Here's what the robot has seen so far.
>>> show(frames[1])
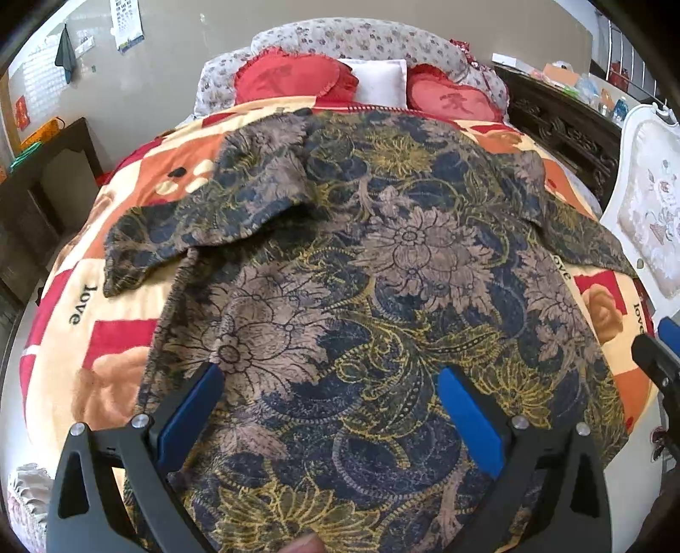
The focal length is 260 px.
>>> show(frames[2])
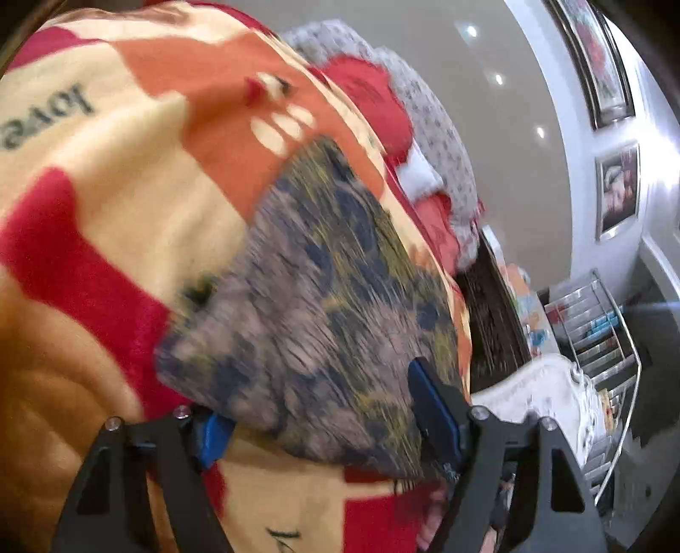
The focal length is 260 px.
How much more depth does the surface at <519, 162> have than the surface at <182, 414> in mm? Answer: 1012
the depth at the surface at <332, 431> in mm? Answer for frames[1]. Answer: 148
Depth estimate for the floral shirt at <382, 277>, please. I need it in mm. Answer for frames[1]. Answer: 219
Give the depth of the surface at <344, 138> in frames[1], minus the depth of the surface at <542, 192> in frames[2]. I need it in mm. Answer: -859
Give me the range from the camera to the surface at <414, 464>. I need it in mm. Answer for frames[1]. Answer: 128
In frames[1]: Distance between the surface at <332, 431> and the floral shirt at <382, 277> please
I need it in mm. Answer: 130
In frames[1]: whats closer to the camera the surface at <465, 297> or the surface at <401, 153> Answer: surface at <465, 297>
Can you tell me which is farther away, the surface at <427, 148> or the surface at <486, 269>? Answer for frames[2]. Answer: surface at <486, 269>
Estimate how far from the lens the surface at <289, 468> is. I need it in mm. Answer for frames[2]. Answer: 117
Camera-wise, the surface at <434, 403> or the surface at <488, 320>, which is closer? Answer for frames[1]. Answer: surface at <434, 403>
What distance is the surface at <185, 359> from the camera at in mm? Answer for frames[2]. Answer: 85
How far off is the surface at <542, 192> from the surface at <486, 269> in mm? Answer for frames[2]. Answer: 722
